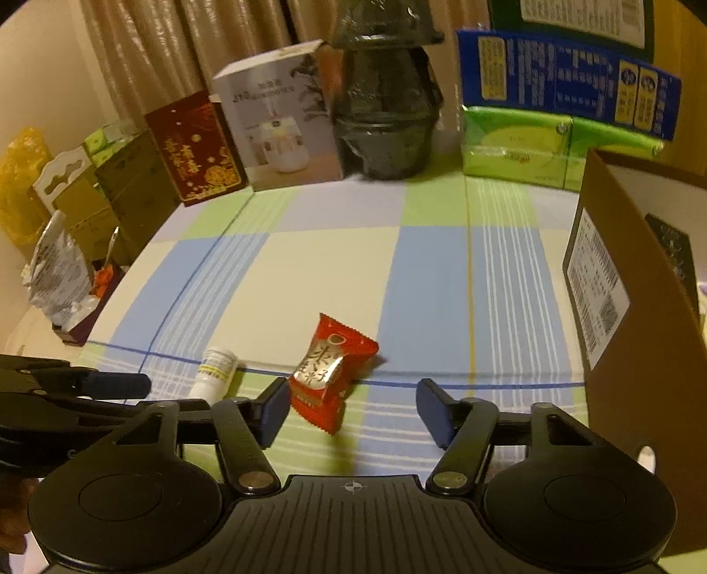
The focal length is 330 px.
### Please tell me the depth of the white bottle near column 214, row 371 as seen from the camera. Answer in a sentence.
From where the picture was taken, the white bottle near column 214, row 371 is about 22.1 centimetres away.

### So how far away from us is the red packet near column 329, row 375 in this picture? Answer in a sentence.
The red packet near column 329, row 375 lies at roughly 20.3 centimetres from the camera.

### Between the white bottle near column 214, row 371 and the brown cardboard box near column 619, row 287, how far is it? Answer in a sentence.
As the crow flies, the brown cardboard box near column 619, row 287 to the white bottle near column 214, row 371 is 26.7 centimetres.

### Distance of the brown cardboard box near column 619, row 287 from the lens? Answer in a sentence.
The brown cardboard box near column 619, row 287 has a depth from the camera of 13.9 centimetres.

